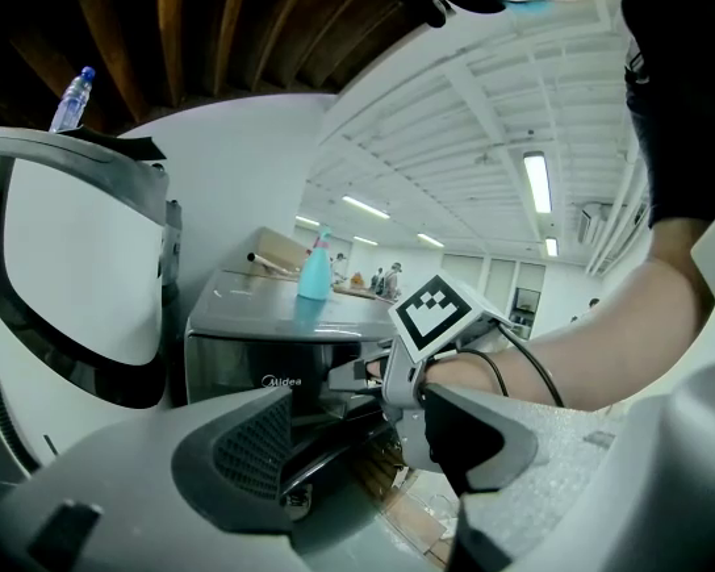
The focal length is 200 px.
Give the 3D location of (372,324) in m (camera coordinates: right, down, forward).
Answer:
(0.028, 0.072, 0.367)

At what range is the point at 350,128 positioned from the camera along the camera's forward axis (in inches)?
81.68

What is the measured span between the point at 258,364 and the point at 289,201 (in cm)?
168.7

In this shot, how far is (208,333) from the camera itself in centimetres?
17.6

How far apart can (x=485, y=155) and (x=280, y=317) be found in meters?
2.23

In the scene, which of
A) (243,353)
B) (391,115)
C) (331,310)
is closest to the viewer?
(243,353)

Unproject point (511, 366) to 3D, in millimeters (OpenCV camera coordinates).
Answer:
(115, 61, 119)

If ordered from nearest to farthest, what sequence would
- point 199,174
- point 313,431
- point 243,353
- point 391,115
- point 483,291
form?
point 243,353
point 313,431
point 199,174
point 391,115
point 483,291

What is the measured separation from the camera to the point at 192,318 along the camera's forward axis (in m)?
0.19

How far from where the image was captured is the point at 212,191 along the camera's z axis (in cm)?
116.3

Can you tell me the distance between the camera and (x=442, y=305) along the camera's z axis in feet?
0.49

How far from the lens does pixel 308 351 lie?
0.23 m

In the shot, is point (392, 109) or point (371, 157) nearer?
point (392, 109)

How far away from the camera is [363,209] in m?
4.29

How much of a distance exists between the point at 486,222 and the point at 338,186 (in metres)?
3.15

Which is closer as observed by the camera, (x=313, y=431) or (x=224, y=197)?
(x=313, y=431)

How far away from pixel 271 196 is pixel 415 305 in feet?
5.52

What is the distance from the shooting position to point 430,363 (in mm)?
144

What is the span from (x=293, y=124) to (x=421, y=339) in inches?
77.84

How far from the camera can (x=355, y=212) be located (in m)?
4.46

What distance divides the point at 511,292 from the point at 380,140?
4.87m

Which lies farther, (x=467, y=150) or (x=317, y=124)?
(x=467, y=150)

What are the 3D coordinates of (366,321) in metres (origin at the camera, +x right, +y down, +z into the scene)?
(0.016, 0.068, 0.376)
